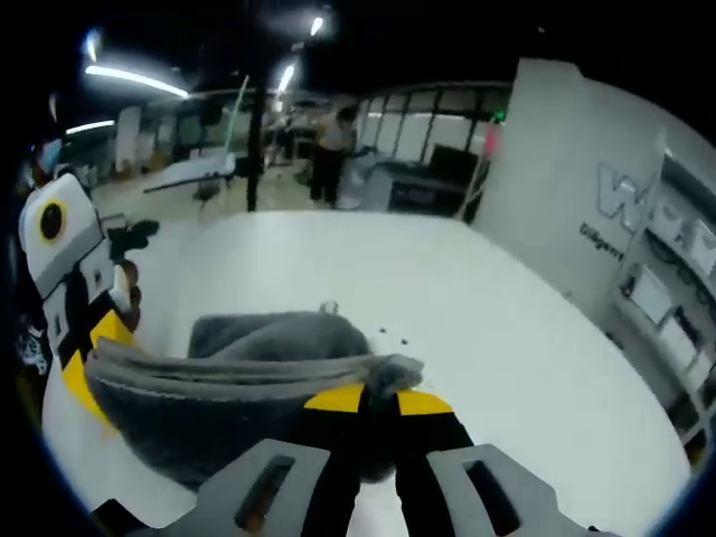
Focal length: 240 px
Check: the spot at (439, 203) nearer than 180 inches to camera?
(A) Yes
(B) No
(A) Yes
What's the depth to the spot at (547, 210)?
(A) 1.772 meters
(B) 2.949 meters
(A) 1.772 meters
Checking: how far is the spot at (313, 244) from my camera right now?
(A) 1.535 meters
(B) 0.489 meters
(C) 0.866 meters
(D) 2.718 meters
(B) 0.489 meters
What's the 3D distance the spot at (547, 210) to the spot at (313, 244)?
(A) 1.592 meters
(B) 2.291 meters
(B) 2.291 meters
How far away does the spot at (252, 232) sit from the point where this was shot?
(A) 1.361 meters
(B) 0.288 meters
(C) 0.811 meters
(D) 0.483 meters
(D) 0.483 meters
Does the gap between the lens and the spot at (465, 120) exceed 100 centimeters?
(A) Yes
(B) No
(A) Yes
